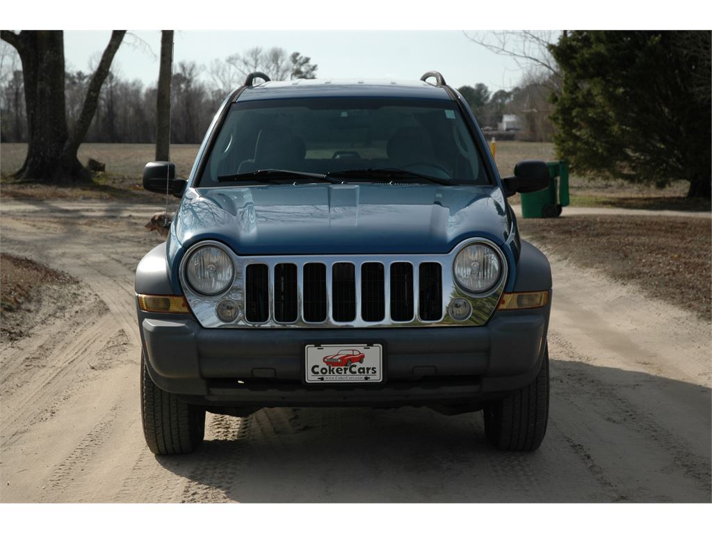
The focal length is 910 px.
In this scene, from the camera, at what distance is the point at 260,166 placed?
215 inches

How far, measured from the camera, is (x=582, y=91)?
2264cm

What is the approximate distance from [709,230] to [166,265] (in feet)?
42.6

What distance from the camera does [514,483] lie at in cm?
435

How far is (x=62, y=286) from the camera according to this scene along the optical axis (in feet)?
33.6

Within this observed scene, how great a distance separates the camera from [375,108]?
227 inches

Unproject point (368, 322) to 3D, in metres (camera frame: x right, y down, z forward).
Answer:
(0.06, 0.26, 4.22)

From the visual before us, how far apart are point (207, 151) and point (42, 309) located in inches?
169

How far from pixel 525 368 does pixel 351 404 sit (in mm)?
846

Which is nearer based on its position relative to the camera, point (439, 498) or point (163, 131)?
point (439, 498)

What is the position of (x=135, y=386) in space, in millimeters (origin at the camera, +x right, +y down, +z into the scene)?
(-1531, 827, 6324)

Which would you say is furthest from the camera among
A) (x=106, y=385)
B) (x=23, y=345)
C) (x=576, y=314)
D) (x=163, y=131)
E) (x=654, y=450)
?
(x=163, y=131)

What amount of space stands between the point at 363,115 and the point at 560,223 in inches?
463

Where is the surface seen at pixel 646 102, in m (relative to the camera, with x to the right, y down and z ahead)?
(6.74, -3.82, 21.16)

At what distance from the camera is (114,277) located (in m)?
11.2

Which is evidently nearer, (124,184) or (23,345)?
(23,345)

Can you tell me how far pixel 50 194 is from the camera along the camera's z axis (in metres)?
24.9

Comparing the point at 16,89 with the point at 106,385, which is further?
the point at 16,89

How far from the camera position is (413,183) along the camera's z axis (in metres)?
5.18

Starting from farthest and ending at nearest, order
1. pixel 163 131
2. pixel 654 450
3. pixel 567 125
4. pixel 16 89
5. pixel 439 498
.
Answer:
1. pixel 16 89
2. pixel 163 131
3. pixel 567 125
4. pixel 654 450
5. pixel 439 498

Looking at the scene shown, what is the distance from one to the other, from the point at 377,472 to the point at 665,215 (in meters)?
16.2

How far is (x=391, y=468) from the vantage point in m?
4.59

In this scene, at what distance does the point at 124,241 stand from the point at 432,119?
10.1 metres
